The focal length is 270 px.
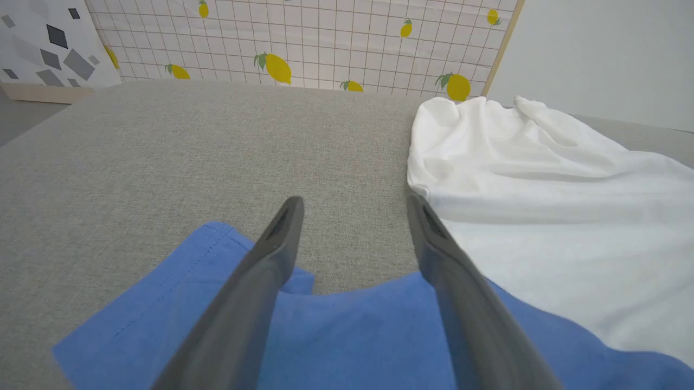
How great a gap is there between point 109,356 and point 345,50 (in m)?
0.860

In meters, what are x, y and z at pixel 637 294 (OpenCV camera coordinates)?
(0.197, 0.074, 0.167)

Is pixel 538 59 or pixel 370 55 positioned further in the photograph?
pixel 538 59

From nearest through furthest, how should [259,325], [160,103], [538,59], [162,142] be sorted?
[259,325]
[162,142]
[160,103]
[538,59]

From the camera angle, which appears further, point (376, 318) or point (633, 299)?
point (633, 299)

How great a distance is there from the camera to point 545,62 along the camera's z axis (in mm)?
939

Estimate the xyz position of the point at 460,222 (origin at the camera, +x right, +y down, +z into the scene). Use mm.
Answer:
(85, 28, 195)

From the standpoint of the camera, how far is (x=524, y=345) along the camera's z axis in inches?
2.09

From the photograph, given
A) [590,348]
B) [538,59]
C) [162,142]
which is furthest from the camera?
[538,59]

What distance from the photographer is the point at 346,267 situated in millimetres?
168

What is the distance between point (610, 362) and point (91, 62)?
1361 millimetres

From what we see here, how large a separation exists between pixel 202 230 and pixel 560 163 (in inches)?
12.16

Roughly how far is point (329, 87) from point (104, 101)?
0.655 metres

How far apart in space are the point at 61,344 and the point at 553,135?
1.437 ft

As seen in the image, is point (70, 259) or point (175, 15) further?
point (175, 15)

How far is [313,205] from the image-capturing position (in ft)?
0.664

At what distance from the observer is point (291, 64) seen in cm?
84.9

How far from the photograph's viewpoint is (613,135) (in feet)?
1.133

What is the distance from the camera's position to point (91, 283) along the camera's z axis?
0.153 metres

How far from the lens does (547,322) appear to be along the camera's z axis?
0.146 m

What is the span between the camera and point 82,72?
2.942 feet

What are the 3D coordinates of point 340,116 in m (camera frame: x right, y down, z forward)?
(-0.006, -0.082, 0.315)

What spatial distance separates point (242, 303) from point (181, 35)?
3.331 feet
